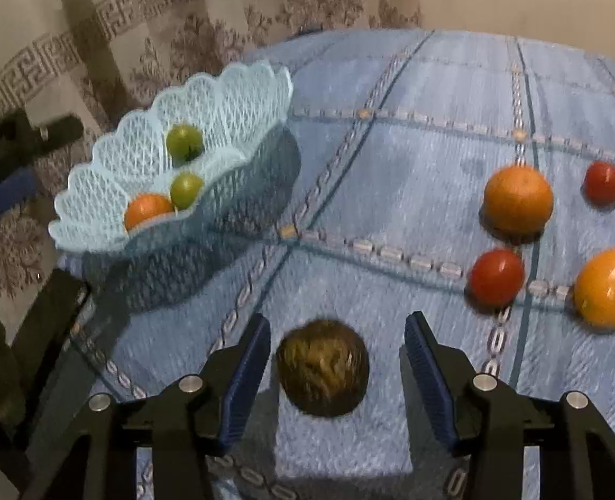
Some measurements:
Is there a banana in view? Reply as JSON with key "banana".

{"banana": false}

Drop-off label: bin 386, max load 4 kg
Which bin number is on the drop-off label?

The label says bin 386.

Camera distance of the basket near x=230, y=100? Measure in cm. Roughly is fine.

28

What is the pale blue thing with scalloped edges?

It is a basket with a lattice pattern.

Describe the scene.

A gripper is poised over a dark brown round object on a blue cloth with a chain pattern. Orange and red round items lie to the right, and a pale blue basket on the left holds two green items and an orange one. A patterned curtain hangs in the background.

